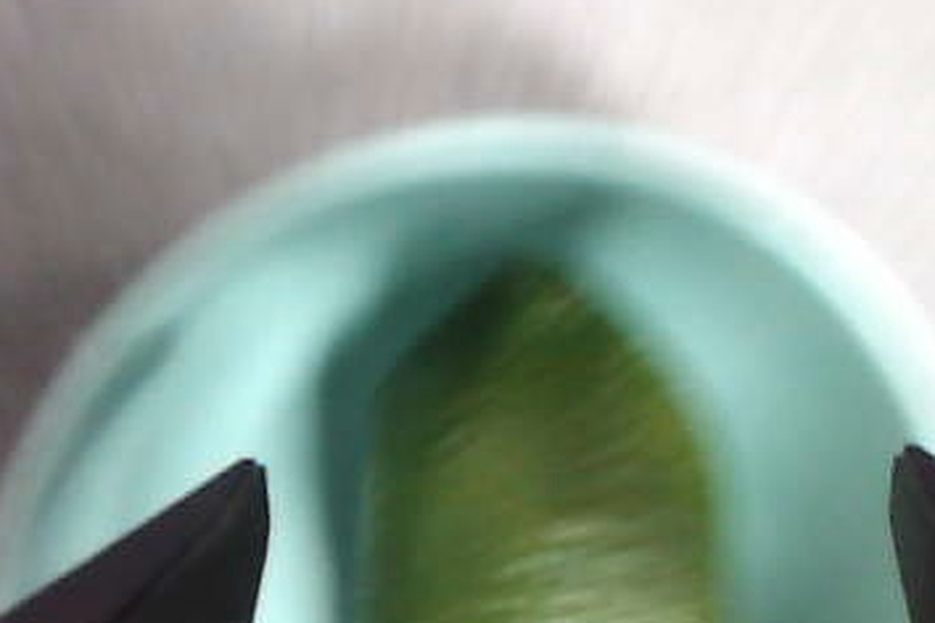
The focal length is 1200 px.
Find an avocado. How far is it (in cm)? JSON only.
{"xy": [545, 592], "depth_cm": 14.7}
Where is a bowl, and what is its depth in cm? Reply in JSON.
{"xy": [513, 143], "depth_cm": 14.8}
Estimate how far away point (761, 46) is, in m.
0.21
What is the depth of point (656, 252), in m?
0.17
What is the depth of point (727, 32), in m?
0.21
